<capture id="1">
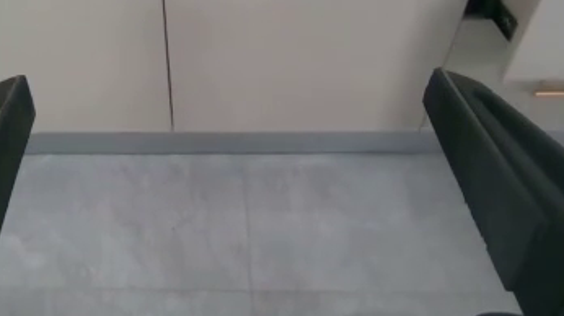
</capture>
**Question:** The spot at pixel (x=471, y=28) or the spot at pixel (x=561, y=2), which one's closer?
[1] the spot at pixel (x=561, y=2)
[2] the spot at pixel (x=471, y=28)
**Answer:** 1

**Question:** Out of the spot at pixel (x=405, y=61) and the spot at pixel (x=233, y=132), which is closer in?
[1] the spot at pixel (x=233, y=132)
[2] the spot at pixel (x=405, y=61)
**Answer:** 2

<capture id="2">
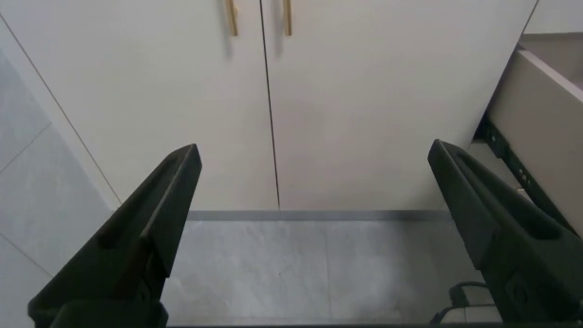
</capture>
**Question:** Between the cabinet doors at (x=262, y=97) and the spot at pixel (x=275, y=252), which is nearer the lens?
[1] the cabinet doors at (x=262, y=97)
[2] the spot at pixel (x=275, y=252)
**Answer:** 1

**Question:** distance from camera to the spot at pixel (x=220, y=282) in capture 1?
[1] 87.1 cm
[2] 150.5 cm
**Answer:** 1

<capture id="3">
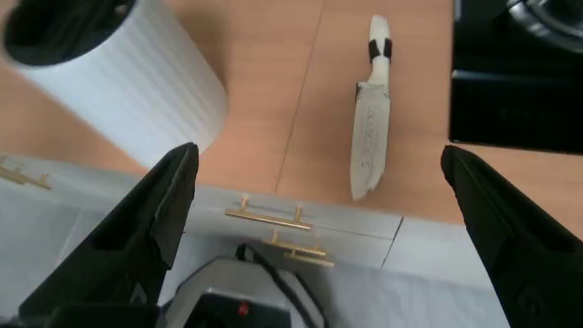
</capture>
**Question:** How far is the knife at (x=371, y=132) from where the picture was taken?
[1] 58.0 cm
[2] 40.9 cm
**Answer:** 2

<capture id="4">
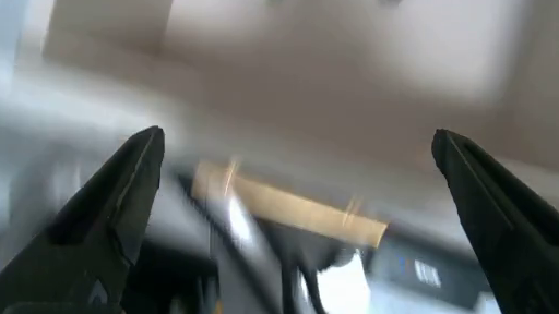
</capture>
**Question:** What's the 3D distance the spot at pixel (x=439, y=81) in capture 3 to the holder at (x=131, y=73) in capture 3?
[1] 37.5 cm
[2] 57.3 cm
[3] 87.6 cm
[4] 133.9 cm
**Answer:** 1

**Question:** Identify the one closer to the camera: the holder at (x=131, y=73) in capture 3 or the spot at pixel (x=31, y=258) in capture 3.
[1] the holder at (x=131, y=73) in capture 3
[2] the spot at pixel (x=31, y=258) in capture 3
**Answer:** 1

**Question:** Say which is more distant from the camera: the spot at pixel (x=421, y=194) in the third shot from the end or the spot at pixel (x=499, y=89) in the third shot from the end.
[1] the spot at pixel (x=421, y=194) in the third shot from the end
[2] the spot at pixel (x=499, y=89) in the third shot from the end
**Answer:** 1

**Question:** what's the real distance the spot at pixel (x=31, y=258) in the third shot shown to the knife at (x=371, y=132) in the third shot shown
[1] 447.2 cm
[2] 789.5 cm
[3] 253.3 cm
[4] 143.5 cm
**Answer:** 4

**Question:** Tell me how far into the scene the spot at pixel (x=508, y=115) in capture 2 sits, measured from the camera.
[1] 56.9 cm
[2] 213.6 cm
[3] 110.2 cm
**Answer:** 1

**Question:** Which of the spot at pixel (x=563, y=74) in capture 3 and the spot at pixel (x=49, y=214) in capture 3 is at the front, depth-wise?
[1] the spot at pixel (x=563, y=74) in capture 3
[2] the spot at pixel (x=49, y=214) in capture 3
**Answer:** 1

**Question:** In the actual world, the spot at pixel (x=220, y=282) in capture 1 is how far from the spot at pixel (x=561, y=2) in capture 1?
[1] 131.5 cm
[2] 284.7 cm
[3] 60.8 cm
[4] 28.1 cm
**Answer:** 3

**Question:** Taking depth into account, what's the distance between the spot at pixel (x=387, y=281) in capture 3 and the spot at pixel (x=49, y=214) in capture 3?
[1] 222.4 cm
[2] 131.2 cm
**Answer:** 2

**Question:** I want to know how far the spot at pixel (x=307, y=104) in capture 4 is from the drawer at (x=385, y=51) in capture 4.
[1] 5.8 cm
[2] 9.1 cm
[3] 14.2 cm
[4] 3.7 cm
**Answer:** 2

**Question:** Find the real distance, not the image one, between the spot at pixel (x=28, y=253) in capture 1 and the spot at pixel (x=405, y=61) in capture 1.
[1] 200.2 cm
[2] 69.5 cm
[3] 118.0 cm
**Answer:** 2

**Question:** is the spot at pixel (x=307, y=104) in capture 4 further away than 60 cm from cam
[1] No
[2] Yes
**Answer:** 1

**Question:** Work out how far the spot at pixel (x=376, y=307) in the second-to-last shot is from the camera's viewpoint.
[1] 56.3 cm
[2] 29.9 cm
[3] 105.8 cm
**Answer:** 3

